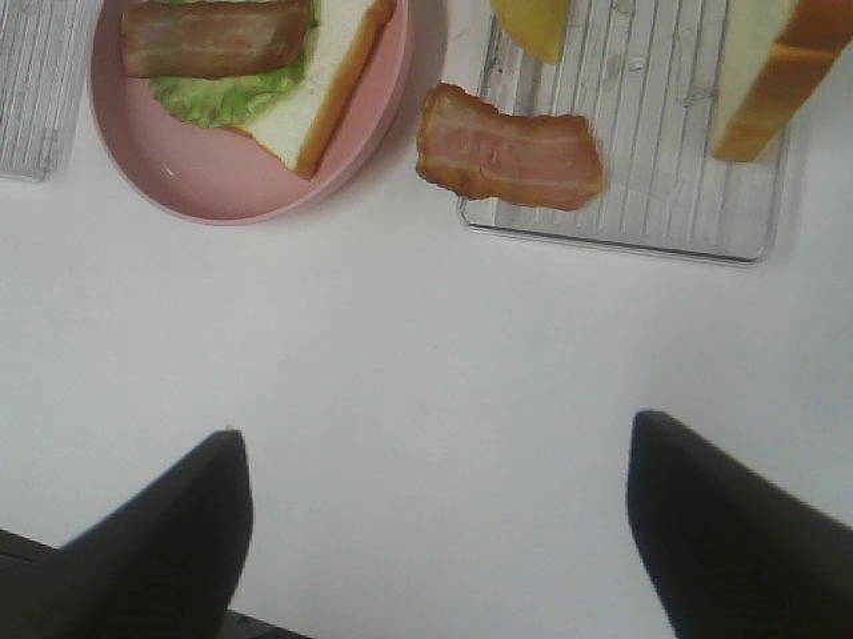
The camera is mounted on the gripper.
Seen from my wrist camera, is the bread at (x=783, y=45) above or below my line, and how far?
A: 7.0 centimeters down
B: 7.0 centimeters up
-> B: 7.0 centimeters up
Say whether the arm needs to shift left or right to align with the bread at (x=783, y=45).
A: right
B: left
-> A: right
